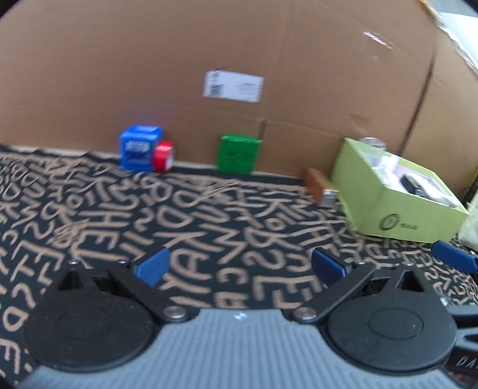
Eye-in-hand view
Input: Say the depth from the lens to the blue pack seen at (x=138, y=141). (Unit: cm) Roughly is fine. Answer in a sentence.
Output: The z-distance from the camera to the blue pack seen at (x=138, y=141) is 28 centimetres.
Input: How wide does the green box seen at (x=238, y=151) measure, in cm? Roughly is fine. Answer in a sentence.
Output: The breadth of the green box seen at (x=238, y=151) is about 6 centimetres.
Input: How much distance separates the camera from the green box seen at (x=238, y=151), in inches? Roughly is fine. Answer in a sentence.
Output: The green box seen at (x=238, y=151) lies at roughly 14 inches from the camera.
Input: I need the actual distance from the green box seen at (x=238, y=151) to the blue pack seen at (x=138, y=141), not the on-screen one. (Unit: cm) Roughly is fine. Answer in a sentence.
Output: The actual distance between the green box seen at (x=238, y=151) and the blue pack seen at (x=138, y=141) is close to 16 centimetres.
